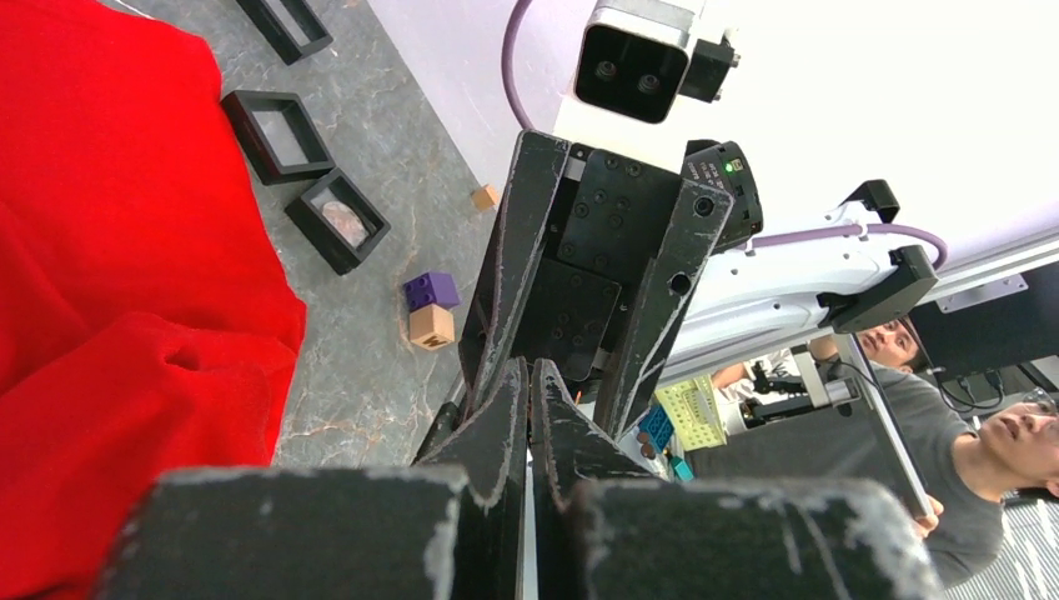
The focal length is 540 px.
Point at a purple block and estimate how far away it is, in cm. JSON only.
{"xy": [431, 288], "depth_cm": 50.6}
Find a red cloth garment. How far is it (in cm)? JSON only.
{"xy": [126, 190], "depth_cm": 31.3}
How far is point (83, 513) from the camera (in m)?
0.183
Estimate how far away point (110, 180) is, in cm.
30.6
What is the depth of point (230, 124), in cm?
39.9
